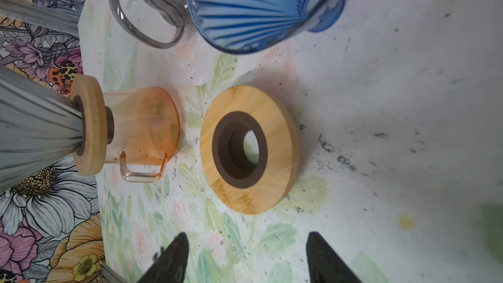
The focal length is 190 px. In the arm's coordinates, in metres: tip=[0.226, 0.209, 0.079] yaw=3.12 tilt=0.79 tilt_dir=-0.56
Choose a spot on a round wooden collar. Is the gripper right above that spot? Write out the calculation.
Round wooden collar: pixel (250, 186)
Spot straight below the gripper: (304, 196)
Offset right in the picture ≈ -0.034 m
Offset up in the picture ≈ 0.007 m
Picture right, in the arm's axes = (cos(yaw), sin(yaw)) = (cos(3.12), sin(3.12)) = (-1.000, 0.022)
Picture up, in the arm's axes = (-sin(yaw), cos(yaw)) = (-0.022, -1.000)
Move = offset right · picture right + offset up · picture up = -0.034 · (-1.000, 0.022) + 0.007 · (-0.022, -1.000) = (0.034, -0.008) m
Target = tip + move = (0.226, 0.209) + (0.034, -0.008) = (0.260, 0.201) m
Length of the move = √(0.034² + (-0.008)²) = 0.035 m
Lined up (within 0.02 m)? 0.035 ≥ 0.02, so no
